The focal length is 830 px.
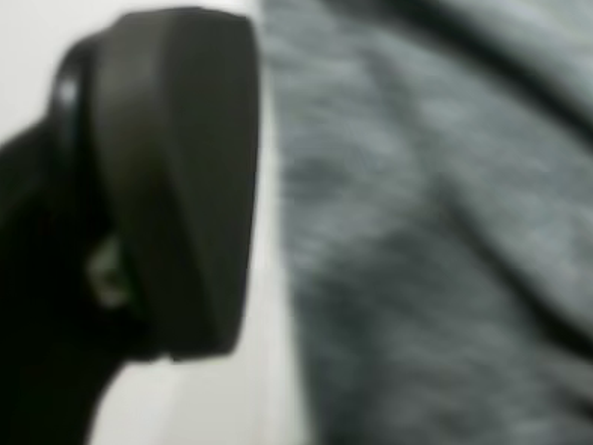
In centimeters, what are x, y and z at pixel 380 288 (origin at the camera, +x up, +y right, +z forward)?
(-1.1, 1.5, 14.0)

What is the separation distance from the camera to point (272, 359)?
15.2 cm

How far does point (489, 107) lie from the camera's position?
0.14 m

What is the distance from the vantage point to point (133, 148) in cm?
8.1

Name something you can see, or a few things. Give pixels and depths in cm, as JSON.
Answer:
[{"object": "sleeve strip", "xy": [409, 47], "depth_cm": 14.3}]

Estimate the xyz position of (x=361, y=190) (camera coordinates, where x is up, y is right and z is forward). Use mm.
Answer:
(6, 11, 140)

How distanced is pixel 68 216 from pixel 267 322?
72 mm

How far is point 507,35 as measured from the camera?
0.14 metres

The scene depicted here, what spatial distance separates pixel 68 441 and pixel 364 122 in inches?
2.93

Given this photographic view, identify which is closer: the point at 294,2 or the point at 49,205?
the point at 49,205

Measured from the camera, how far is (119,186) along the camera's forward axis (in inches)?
3.26

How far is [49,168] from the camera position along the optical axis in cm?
8.4

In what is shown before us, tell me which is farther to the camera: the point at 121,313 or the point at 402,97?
the point at 402,97

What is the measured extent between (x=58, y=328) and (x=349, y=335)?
2.61 inches

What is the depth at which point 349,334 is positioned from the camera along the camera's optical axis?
143 millimetres

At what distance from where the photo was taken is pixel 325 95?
0.14 metres
